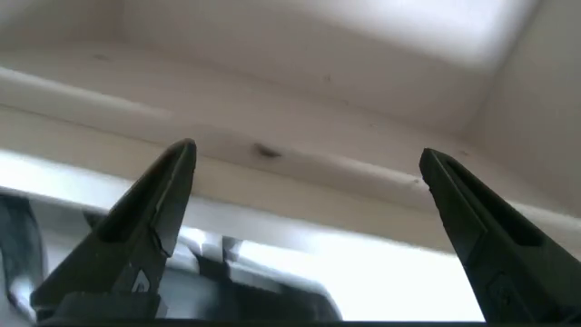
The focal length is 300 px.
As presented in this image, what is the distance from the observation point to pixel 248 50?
265 mm

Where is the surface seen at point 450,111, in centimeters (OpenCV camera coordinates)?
(15.2, -4.8, 28.0)

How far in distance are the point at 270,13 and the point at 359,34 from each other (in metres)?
0.078

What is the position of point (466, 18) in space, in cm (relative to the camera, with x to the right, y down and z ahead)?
(14.7, -12.0, 24.6)

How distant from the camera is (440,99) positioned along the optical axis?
27.6 centimetres

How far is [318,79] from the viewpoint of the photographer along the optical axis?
0.899 feet

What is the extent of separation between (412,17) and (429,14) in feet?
0.046

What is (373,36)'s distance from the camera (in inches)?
10.08

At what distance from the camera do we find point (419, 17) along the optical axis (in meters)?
0.248

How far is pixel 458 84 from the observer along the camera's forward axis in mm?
270

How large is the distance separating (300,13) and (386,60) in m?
0.086

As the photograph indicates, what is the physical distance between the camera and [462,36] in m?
0.253

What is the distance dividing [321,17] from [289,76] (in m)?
0.057

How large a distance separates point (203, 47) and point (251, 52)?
1.69 inches

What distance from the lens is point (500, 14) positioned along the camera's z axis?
0.243m

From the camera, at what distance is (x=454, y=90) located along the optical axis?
27.2 centimetres

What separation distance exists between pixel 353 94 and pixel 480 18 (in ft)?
0.388

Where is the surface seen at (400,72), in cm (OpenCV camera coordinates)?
(10.0, -8.2, 26.9)
